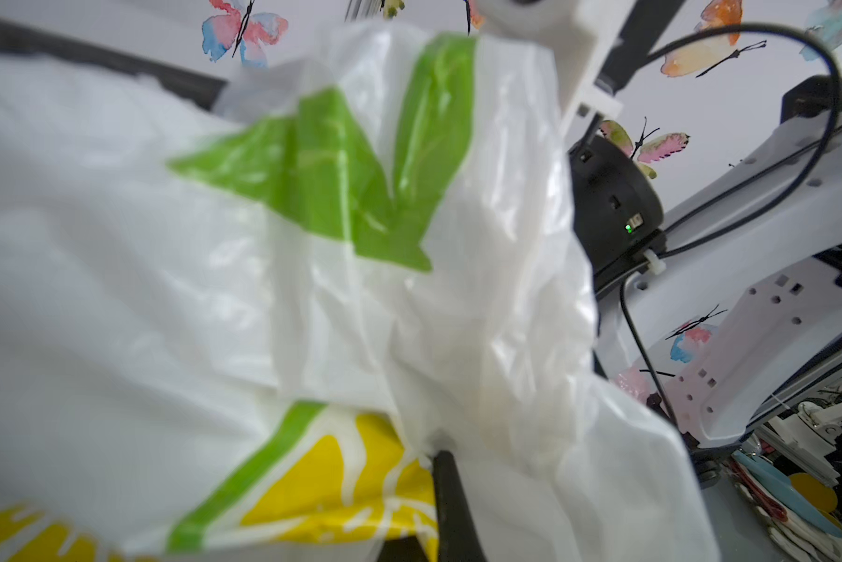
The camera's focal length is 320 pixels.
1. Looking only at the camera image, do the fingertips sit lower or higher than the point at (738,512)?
Higher.
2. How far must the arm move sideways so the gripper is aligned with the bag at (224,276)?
Left: 0.03 m.
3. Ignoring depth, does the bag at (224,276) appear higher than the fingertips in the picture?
Yes.
